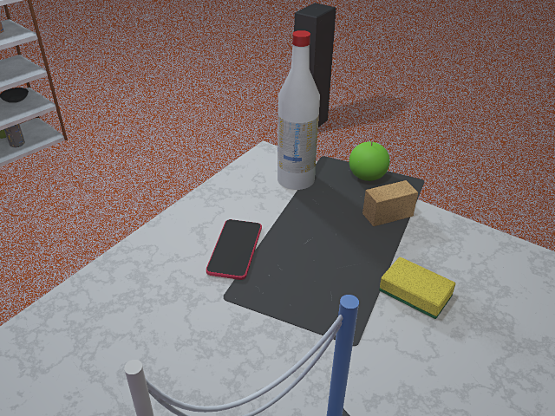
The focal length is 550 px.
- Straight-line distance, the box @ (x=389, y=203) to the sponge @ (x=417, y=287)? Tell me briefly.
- Roughly 19.0cm in a straight line.
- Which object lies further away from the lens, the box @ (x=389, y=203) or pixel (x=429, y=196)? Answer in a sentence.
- Pixel (x=429, y=196) is farther.
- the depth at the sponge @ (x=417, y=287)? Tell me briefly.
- Around 84.6cm.
